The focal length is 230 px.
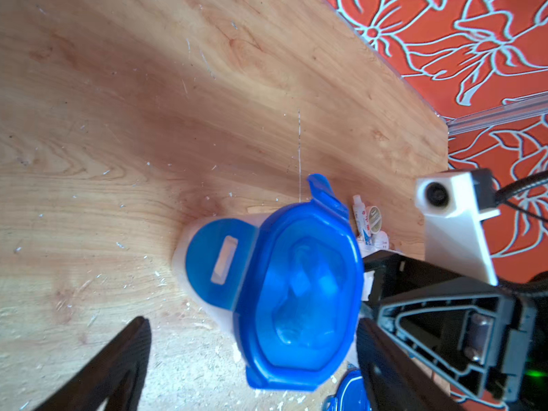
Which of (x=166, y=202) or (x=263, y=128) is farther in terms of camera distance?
(x=263, y=128)

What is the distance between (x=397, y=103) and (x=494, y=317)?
1.470ft

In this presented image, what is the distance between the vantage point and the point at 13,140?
14.6cm

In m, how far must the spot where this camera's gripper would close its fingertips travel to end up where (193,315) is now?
0.153

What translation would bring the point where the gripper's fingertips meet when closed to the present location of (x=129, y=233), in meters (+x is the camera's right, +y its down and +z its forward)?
(-0.117, -0.025, 0.093)

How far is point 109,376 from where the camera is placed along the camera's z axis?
6.8cm

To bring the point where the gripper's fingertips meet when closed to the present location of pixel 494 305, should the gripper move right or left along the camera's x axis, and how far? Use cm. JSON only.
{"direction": "right", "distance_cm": 15.3}

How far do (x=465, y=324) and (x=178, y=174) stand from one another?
0.255 meters

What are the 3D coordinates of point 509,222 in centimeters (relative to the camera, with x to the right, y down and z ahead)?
(59.4, 4.1, 63.4)

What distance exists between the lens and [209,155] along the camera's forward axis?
0.776 feet

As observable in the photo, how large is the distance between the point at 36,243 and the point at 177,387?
16.4 centimetres

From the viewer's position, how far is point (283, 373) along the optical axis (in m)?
0.108

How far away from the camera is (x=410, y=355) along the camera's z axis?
199 millimetres

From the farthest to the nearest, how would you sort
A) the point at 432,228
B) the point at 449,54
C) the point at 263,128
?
the point at 449,54 → the point at 263,128 → the point at 432,228

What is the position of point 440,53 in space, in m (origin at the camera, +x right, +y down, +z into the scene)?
(0.344, -0.296, 0.499)

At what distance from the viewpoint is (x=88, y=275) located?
6.71 inches

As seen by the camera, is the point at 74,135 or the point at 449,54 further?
the point at 449,54

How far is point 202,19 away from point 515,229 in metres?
0.817

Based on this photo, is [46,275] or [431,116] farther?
[431,116]

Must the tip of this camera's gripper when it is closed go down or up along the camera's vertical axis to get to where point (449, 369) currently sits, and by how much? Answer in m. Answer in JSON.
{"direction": "down", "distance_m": 0.056}

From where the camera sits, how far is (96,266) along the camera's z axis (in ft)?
0.571

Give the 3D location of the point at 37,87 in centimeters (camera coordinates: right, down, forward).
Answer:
(-17.4, -8.1, 15.4)

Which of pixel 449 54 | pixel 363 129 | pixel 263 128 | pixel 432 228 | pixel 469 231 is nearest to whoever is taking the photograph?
pixel 469 231

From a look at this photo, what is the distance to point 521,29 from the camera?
1.444 feet

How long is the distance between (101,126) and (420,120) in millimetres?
637

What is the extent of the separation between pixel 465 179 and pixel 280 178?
0.177m

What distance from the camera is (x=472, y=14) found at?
16.45 inches
